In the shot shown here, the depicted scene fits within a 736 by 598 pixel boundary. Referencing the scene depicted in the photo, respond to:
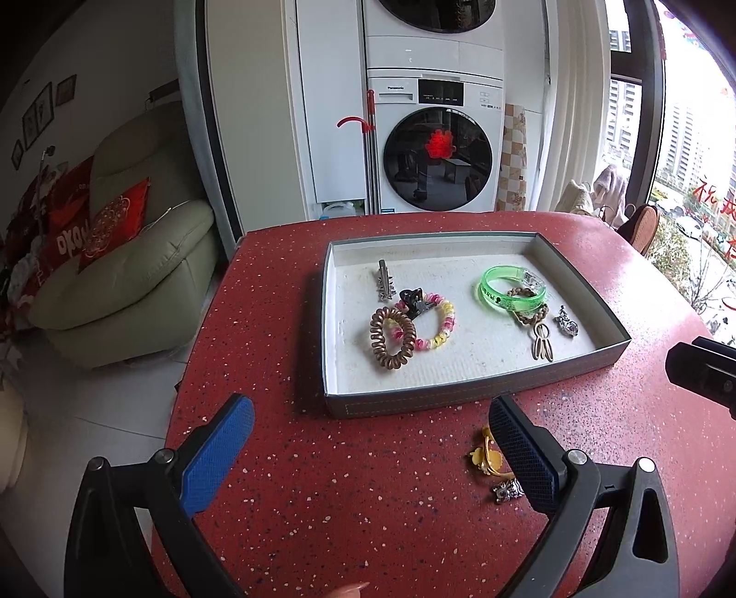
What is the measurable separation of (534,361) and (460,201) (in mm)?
1192

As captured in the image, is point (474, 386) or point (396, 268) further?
point (396, 268)

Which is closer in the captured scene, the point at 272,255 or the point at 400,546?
the point at 400,546

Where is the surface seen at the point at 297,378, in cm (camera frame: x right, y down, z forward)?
(-6.4, 5.6, 23.8)

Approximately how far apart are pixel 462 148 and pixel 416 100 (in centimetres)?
29.7

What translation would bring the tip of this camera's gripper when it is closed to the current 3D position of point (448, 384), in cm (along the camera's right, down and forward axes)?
(5.2, 1.2, 5.2)

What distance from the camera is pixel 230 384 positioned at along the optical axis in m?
0.24

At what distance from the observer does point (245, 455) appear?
7.32 inches

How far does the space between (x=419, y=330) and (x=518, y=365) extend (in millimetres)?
98

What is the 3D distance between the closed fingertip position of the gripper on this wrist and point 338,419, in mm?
92

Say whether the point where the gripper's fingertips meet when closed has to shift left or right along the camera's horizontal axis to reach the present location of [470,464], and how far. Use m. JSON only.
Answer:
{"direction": "right", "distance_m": 0.070}

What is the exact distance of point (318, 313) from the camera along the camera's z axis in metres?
0.30

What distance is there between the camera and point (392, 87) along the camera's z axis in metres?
0.86

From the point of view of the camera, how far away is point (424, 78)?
83.4 cm

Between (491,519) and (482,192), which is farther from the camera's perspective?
(482,192)

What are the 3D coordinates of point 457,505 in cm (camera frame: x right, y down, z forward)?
(5.7, 12.7, 15.1)

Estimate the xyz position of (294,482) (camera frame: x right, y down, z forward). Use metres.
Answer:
(-0.054, 0.119, 0.171)

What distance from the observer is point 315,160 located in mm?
1096

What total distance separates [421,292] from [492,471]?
171mm

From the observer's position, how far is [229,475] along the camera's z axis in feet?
0.57

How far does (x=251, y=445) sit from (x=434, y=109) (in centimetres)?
125.5

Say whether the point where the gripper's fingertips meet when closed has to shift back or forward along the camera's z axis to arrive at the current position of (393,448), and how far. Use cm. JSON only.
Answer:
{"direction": "forward", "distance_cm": 5.7}

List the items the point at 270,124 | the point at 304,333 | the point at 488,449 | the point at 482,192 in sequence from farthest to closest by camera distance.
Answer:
the point at 482,192 > the point at 270,124 > the point at 304,333 > the point at 488,449

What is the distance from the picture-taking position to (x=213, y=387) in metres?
0.23

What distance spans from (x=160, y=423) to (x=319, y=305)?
0.91 meters

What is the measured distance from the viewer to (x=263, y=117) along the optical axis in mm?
693

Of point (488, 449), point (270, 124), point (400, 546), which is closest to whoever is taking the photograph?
point (400, 546)
